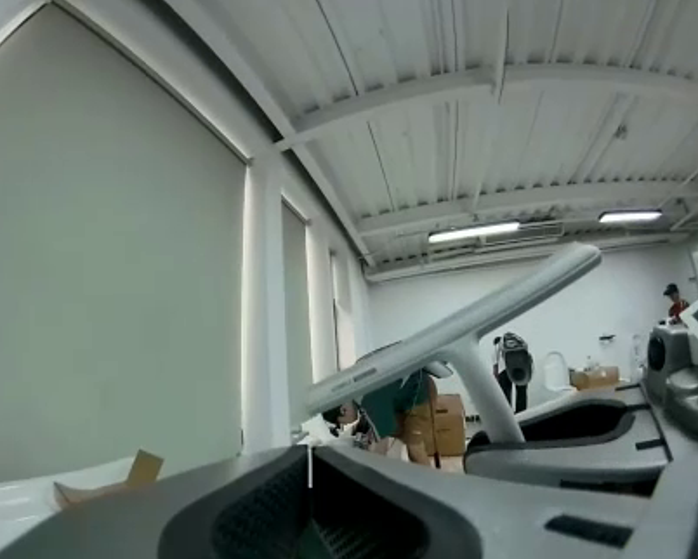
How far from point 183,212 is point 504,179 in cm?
301.0

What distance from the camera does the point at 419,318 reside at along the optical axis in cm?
375.0

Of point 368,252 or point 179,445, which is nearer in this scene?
point 179,445

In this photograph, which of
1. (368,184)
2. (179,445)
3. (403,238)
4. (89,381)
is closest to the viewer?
(89,381)

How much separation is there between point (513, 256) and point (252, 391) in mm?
3758

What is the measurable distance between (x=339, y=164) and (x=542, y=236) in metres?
2.943

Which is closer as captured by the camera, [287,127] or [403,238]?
[287,127]

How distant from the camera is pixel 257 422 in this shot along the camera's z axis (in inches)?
47.82

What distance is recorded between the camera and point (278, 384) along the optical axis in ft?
4.415

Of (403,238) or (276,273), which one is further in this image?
(403,238)

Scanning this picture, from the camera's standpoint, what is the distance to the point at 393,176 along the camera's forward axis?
8.459 feet

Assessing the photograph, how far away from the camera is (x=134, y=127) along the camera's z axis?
0.859 m

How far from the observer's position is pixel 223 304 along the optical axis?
127.7 centimetres

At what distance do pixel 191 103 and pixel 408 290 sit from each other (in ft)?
11.192

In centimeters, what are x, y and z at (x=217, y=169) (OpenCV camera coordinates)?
(-74.8, -67.5, 140.6)

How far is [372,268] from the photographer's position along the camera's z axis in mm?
4025

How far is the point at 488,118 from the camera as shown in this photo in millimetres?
1731

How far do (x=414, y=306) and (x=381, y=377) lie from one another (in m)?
3.768

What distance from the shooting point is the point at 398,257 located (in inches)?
156.66

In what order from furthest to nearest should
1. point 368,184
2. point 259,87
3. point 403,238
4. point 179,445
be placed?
point 403,238
point 368,184
point 259,87
point 179,445

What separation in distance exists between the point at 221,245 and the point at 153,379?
798mm

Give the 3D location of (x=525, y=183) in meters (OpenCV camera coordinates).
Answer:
(1.990, -1.128, 2.732)

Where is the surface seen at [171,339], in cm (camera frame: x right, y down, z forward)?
(-73.5, 23.2, 91.7)
